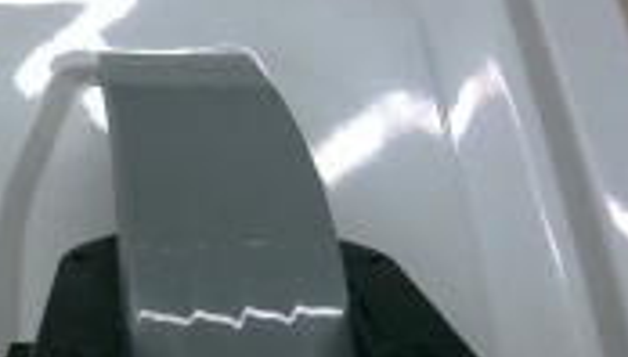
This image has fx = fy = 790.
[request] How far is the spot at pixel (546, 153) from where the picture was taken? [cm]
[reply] around 14.6 cm
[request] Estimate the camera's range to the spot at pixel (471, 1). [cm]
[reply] around 16.9 cm
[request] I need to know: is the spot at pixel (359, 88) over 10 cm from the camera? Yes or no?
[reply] yes
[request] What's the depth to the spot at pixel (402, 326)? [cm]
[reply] around 8.0 cm
